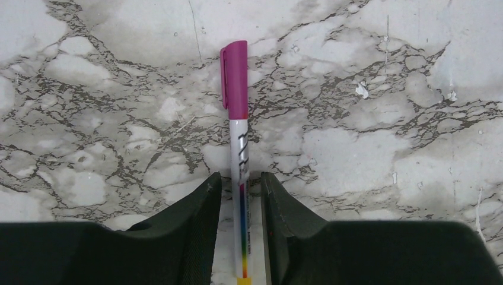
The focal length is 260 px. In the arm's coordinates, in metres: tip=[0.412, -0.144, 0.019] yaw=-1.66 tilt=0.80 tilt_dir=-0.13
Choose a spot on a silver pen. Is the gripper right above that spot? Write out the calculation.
Silver pen: pixel (239, 154)
Spot straight below the gripper: (241, 177)
Gap right in the picture: about -0.001 m
Gap up in the picture: about 0.014 m
Picture right, in the arm's axes = (cos(yaw), sin(yaw)) = (cos(-1.66), sin(-1.66)) = (-0.089, -0.996)
Picture up, in the arm's axes = (-sin(yaw), cos(yaw)) = (0.996, -0.089)
Move = gap right * picture right + gap up * picture up = -0.001 * (-0.089, -0.996) + 0.014 * (0.996, -0.089) = (0.014, 0.000) m
New position = tip + move = (0.412, -0.144) + (0.014, 0.000) = (0.426, -0.144) m
Distance to move = sqrt(0.014^2 + 0.000^2) = 0.014 m
Lined up (within 0.02 m)? 0.014 < 0.02, so yes
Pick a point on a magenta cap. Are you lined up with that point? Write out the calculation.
Magenta cap: pixel (235, 80)
Spot straight below the gripper: (241, 177)
Gap right in the picture: about -0.003 m
Gap up in the picture: about 0.053 m
Picture right, in the arm's axes = (cos(yaw), sin(yaw)) = (cos(-1.66), sin(-1.66)) = (-0.089, -0.996)
Picture up, in the arm's axes = (-sin(yaw), cos(yaw)) = (0.996, -0.089)
Move = gap right * picture right + gap up * picture up = -0.003 * (-0.089, -0.996) + 0.053 * (0.996, -0.089) = (0.053, -0.002) m
New position = tip + move = (0.412, -0.144) + (0.053, -0.002) = (0.465, -0.146) m
Distance to move = sqrt(0.053^2 + (-0.002)^2) = 0.053 m
Lined up (within 0.02 m)? 0.053 >= 0.02, so no
